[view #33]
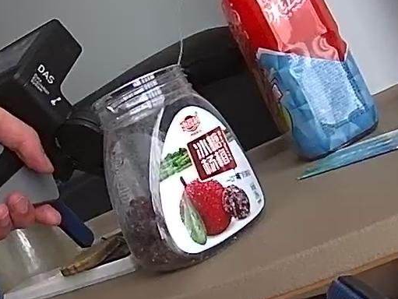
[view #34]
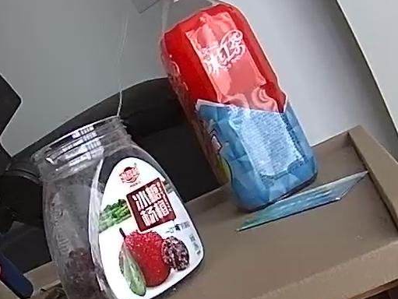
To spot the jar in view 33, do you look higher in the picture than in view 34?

yes

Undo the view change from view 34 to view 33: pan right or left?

right

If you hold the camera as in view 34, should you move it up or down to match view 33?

down

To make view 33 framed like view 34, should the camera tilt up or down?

up

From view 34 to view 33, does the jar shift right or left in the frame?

right

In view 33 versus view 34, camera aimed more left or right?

left

